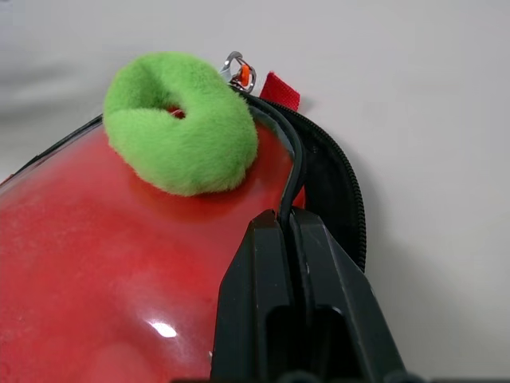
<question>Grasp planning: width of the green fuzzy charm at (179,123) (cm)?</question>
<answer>4.7 centimeters</answer>
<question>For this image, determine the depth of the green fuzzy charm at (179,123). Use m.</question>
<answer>0.115 meters</answer>
